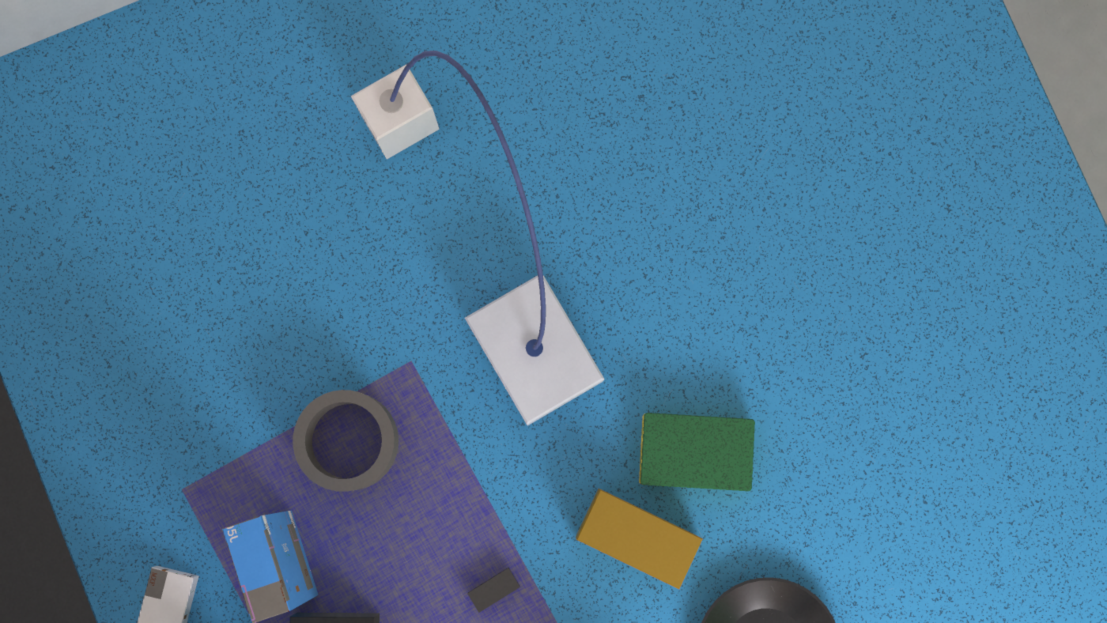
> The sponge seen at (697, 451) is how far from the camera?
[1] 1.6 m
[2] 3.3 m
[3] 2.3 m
[1] 1.6 m
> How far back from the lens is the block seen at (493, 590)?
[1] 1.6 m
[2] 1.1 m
[1] 1.6 m
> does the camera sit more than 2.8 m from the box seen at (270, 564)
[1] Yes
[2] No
[2] No
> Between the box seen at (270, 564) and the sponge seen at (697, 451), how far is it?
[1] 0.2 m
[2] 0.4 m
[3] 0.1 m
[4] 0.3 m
[2] 0.4 m
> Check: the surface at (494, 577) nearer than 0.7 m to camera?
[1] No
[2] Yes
[1] No
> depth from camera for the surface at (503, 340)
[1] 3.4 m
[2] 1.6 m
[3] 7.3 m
[2] 1.6 m
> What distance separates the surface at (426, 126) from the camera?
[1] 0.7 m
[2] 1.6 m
[2] 1.6 m
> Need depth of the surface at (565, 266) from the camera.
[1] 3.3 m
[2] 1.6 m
[2] 1.6 m
